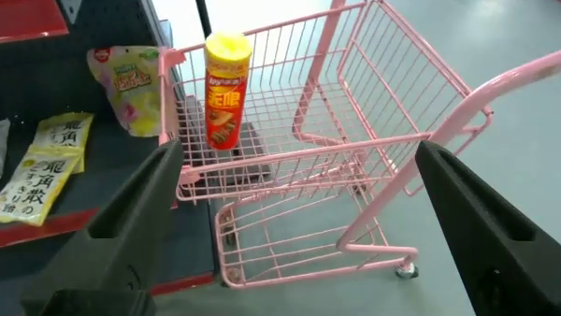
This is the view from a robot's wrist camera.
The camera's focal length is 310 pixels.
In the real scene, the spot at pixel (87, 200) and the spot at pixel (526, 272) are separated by 74.5 centimetres, point to point.
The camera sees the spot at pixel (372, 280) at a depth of 106.4 centimetres.
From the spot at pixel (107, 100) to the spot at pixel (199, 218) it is 46.0 centimetres.
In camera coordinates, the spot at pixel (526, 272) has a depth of 6.7 centimetres.
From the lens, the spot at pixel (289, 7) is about 215.7 centimetres away.
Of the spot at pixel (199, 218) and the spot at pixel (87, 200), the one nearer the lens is the spot at pixel (87, 200).
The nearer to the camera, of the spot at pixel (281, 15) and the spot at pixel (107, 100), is the spot at pixel (107, 100).
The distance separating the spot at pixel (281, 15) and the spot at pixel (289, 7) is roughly 11.8 centimetres.
